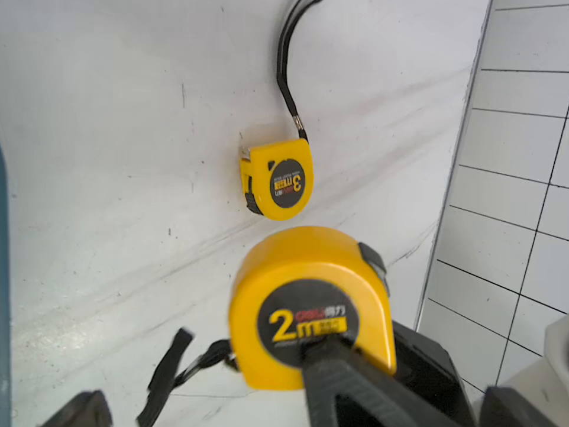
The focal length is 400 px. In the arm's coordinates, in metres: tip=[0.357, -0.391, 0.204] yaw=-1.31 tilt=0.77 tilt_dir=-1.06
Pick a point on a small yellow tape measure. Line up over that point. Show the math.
Small yellow tape measure: pixel (277, 185)
Where the gripper would land: (56, 204)
Offset right in the picture ≈ 0.137 m
Offset up in the picture ≈ -0.013 m (measured parallel to the ground, though from here the point appears above the landing spot)
Picture right, in the arm's axes = (cos(yaw), sin(yaw)) = (cos(-1.31), sin(-1.31)) = (0.258, -0.966)
Picture up, in the arm's axes = (-sin(yaw), cos(yaw)) = (0.966, 0.258)
Move = offset right × picture right + offset up × picture up = 0.137 × (0.258, -0.966) + (-0.013) × (0.966, 0.258) = (0.023, -0.136) m
Target = tip + move = (0.357, -0.391) + (0.023, -0.136) = (0.380, -0.527) m
Distance to move = √(0.023² + (-0.136)²) = 0.138 m
Lined up to begin with (within 0.02 m)? 0.138 ≥ 0.02, so no
